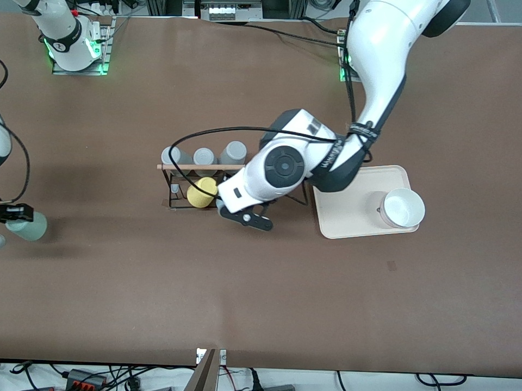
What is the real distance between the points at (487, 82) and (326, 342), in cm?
107.6
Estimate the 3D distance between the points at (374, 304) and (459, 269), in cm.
28.3
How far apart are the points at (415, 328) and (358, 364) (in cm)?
19.4
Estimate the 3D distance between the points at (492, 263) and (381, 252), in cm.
32.4
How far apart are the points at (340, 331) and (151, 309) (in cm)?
53.4
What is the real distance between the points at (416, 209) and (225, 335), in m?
0.679
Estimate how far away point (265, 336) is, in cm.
98.3
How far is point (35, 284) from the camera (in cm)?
102.9
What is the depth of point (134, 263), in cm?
105.1
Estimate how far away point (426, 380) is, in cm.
95.4
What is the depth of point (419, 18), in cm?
58.4
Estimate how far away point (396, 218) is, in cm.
106.9
